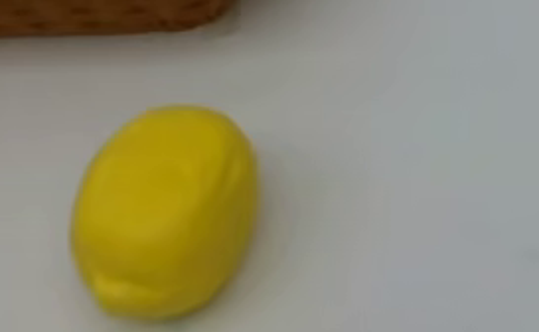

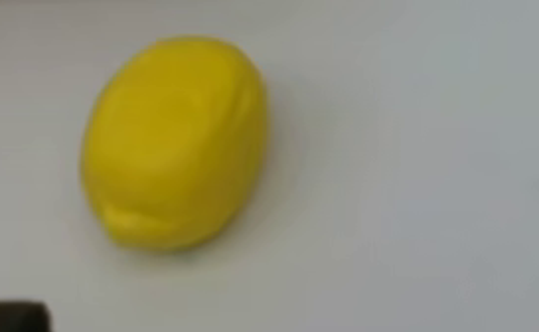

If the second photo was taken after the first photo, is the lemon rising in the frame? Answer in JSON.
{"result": "yes"}
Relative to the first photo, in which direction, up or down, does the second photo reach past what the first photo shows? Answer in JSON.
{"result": "down"}
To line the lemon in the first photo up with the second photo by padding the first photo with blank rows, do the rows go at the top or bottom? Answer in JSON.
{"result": "bottom"}
